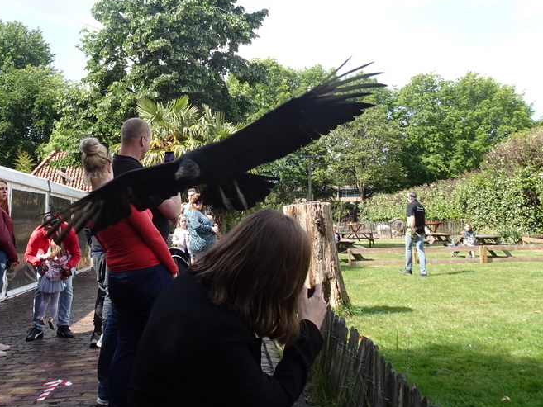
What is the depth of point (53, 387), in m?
5.219
